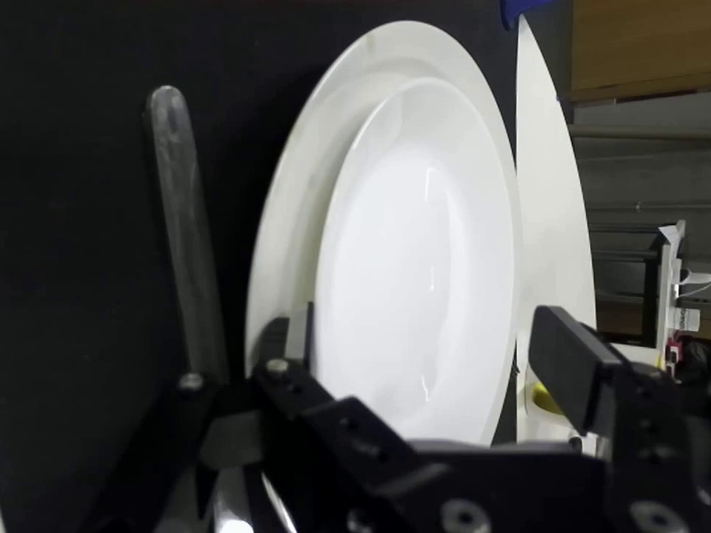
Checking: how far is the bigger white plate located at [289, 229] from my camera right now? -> 17 centimeters
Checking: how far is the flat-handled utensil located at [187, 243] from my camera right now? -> 15 centimeters
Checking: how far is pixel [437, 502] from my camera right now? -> 7 centimeters
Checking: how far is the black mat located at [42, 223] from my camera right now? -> 12 centimeters
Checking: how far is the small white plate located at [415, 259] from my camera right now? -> 27 centimeters
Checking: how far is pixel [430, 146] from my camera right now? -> 26 centimeters
